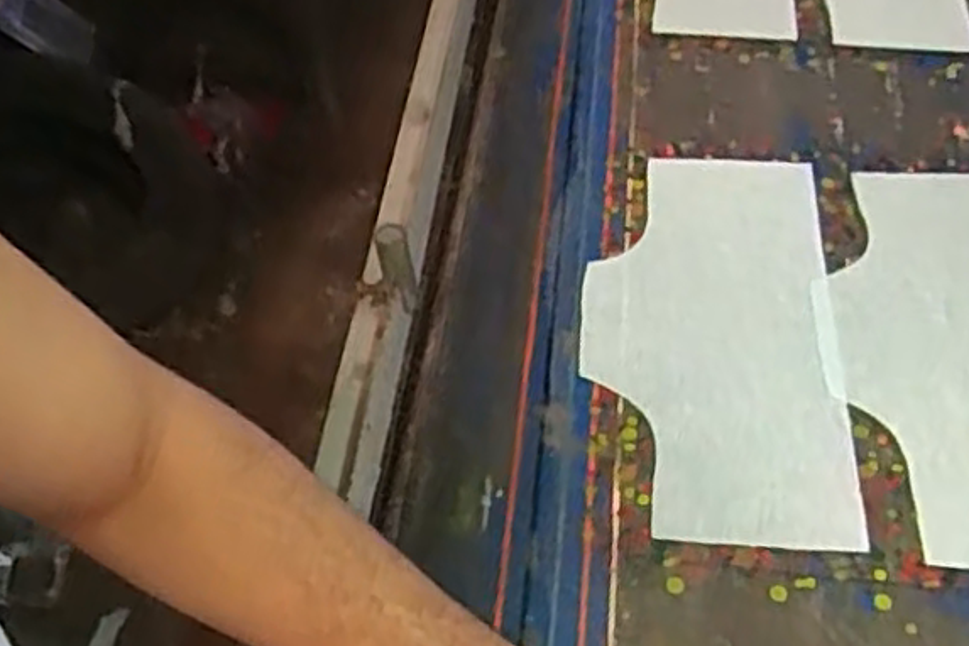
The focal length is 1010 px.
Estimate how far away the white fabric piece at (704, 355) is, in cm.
67.3
